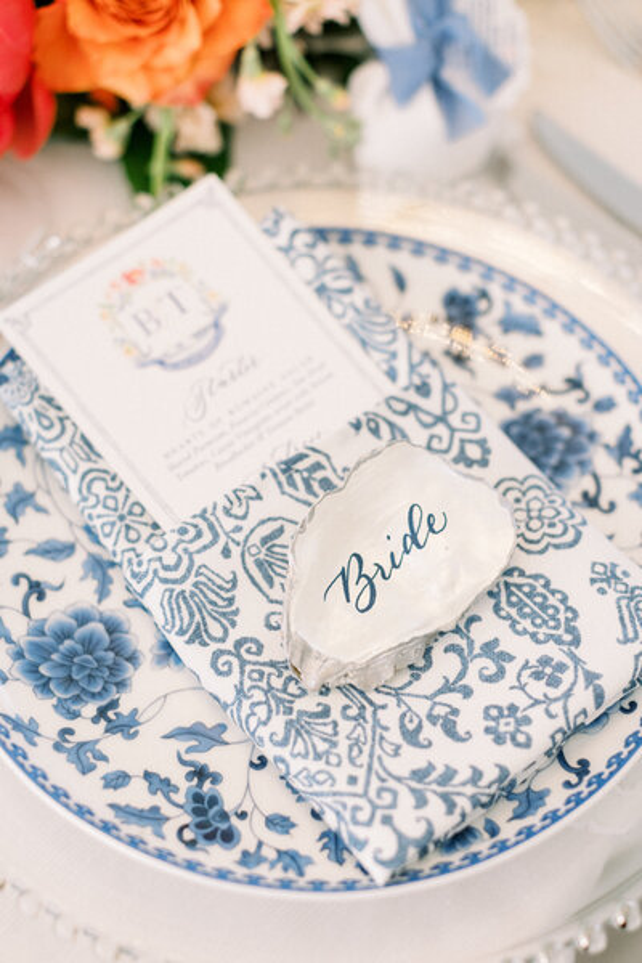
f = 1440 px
The longest measurement of the white oyster shell is around 8 cm.
The white oyster shell measures 5 cm across.
The white oyster shell sits 43 cm from the camera.
